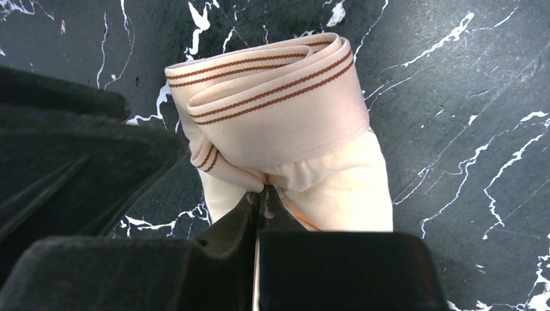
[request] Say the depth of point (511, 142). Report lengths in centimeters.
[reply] 11.3 centimeters
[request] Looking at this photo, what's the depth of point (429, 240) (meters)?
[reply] 0.140 meters
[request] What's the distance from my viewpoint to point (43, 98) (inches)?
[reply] 4.4 inches
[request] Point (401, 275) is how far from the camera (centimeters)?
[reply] 3.1 centimeters
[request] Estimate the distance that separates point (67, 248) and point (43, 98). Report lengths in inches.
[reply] 4.3 inches
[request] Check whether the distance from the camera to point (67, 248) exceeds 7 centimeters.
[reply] no
